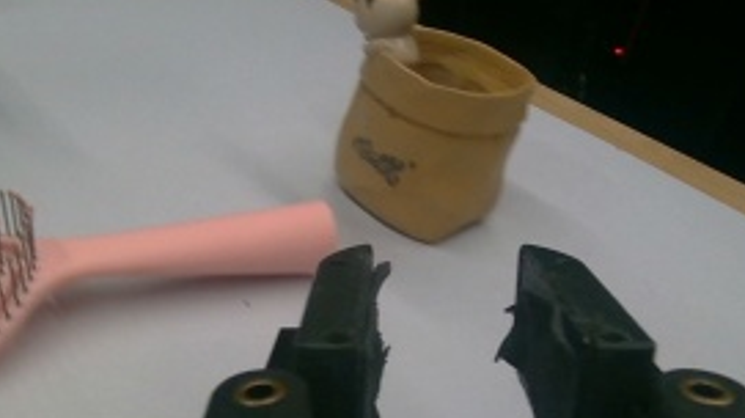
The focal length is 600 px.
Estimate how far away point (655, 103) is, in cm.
168.9
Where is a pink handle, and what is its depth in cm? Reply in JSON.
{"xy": [276, 240], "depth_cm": 22.9}
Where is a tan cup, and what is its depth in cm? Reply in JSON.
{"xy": [438, 111], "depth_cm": 24.3}
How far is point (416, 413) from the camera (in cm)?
20.4
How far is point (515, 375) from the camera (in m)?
0.226
